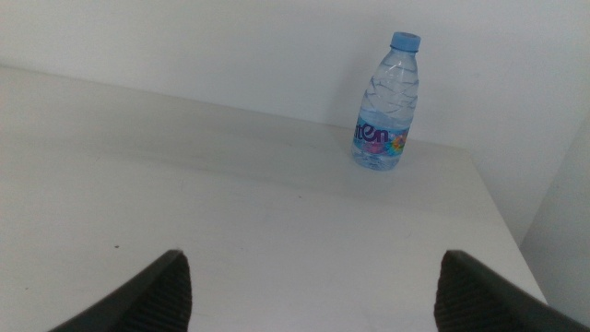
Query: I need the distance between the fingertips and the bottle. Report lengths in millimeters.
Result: approximately 408mm
